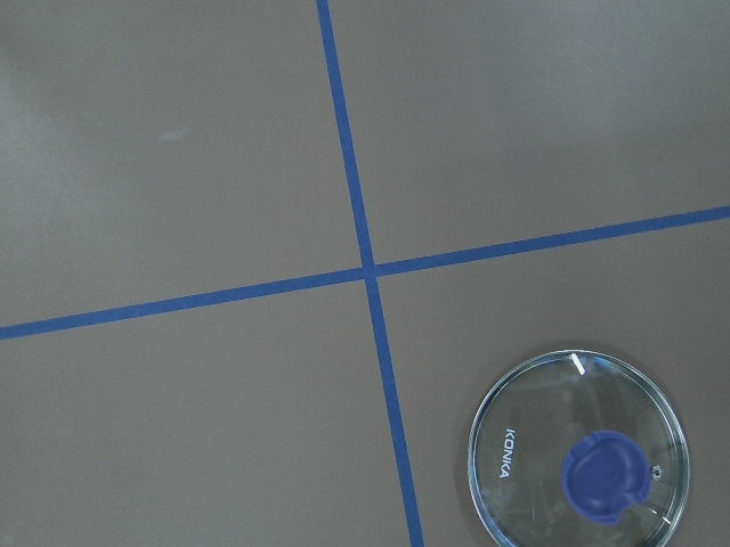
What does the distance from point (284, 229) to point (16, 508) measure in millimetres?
301

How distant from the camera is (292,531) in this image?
410 mm

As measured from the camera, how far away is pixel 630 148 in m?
0.454

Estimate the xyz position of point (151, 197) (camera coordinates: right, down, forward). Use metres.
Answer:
(-0.178, -0.065, 0.440)

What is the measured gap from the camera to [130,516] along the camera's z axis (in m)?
0.408

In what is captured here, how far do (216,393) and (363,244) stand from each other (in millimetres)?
169

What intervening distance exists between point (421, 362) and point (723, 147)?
32.2 cm

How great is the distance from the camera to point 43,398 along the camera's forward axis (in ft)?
1.373

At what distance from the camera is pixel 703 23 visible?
470 millimetres

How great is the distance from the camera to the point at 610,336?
1.423 ft

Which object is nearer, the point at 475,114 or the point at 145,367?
the point at 145,367

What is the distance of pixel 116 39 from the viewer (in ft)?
1.501

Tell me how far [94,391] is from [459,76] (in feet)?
1.310

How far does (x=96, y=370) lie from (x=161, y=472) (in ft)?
0.314

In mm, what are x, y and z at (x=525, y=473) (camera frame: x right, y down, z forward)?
(126, 156, 418)

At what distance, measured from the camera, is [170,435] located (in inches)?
16.41

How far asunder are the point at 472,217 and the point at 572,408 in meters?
0.174

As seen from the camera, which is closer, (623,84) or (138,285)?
(138,285)

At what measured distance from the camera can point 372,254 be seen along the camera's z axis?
0.438m

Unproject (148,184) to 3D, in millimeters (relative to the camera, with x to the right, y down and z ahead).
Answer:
(-180, -77, 442)
